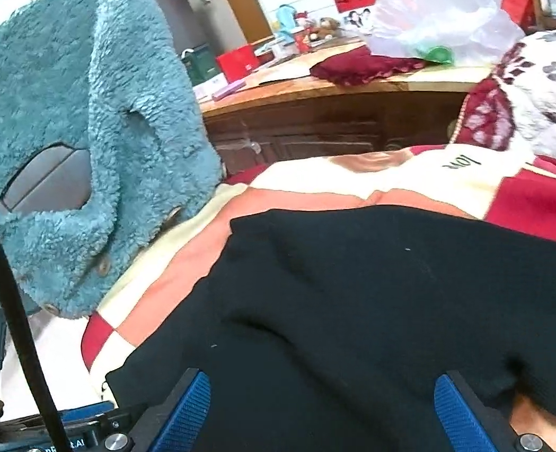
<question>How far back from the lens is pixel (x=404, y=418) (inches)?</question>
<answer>5.1 inches</answer>
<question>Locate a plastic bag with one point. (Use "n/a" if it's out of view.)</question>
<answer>(x=441, y=23)</answer>
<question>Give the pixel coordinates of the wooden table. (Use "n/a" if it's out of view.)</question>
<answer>(x=314, y=92)</answer>
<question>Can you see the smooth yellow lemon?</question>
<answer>no</answer>
